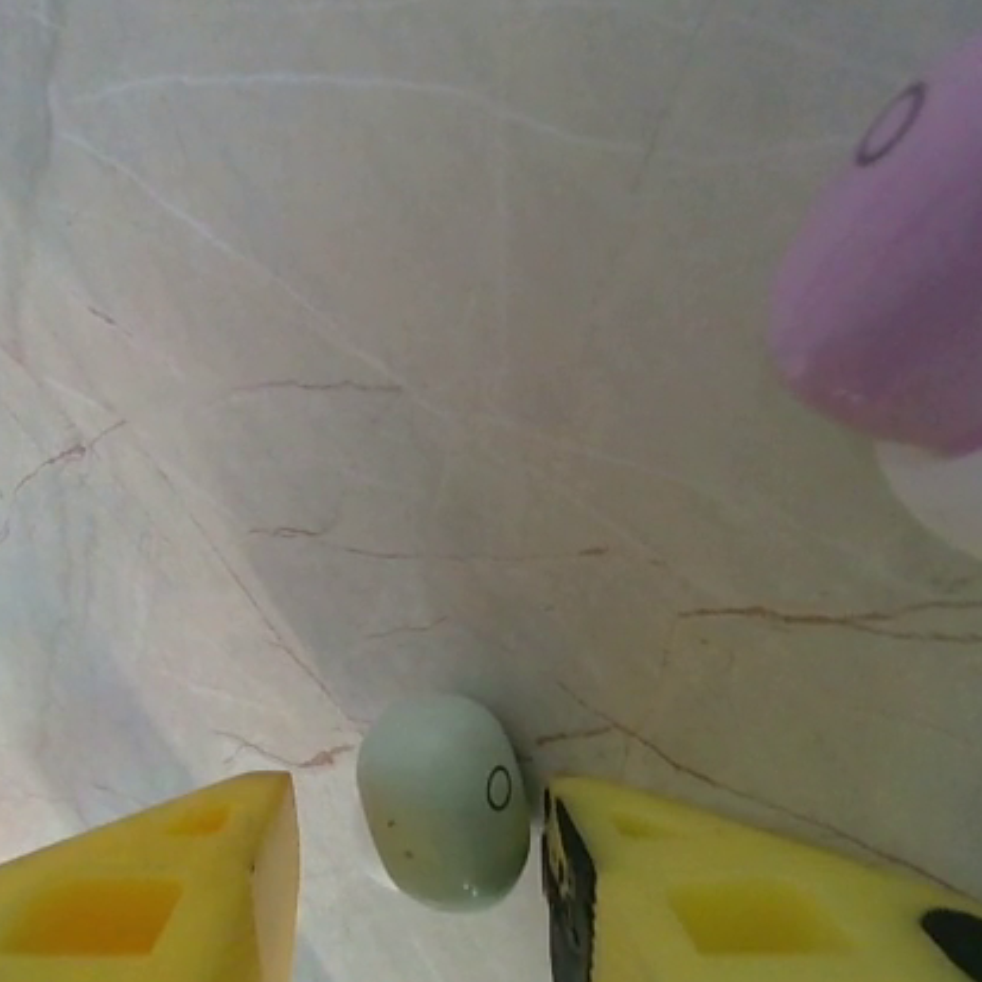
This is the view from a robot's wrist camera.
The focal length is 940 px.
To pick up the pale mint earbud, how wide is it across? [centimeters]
~1.6 cm
